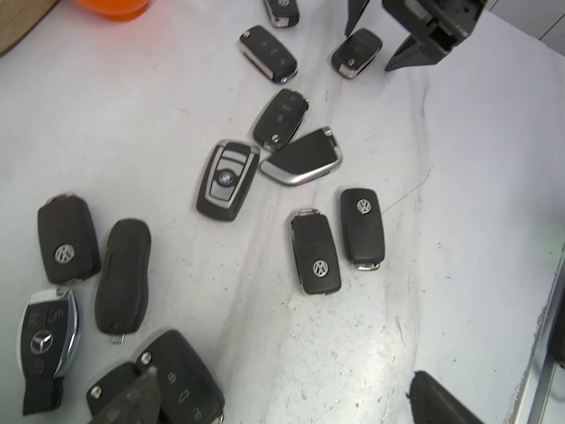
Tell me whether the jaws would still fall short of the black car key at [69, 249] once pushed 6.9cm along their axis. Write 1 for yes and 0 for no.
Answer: 1
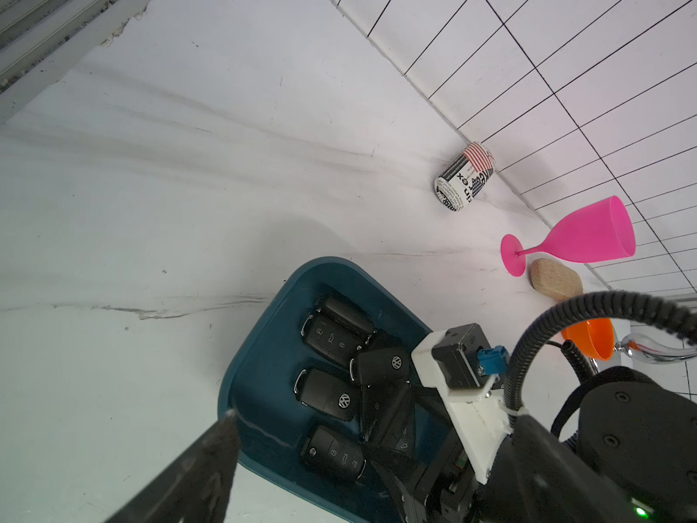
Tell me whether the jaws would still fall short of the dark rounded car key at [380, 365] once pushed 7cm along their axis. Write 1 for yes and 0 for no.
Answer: 1
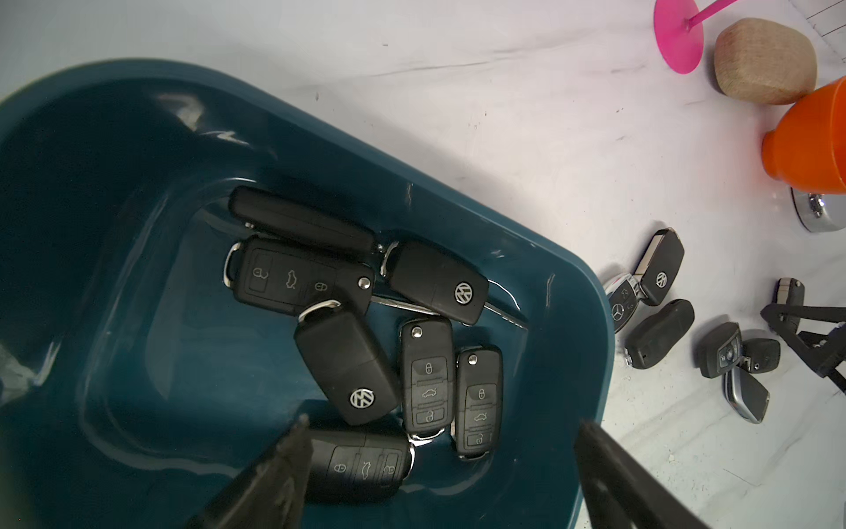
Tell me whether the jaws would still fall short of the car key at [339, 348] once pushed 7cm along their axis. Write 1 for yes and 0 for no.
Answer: 0
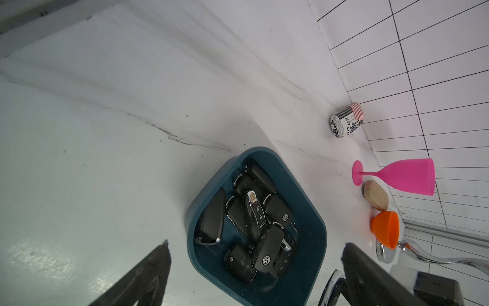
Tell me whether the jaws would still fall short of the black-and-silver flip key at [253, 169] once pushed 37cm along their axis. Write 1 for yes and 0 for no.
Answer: 0
